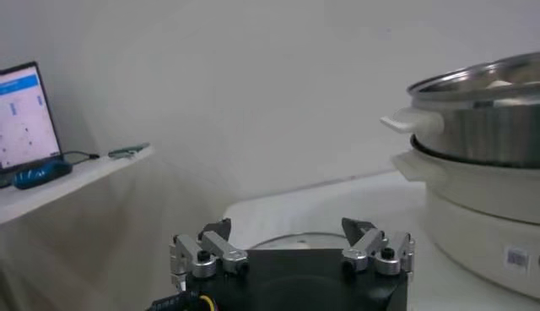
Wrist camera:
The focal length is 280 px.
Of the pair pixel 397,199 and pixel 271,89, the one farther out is pixel 271,89.
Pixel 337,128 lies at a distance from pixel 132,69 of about 21 inches.
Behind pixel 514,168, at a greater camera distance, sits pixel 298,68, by 16 inches.
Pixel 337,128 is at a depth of 27 inches.
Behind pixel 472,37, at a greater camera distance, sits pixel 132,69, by 4 inches.
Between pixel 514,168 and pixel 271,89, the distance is 20 inches.
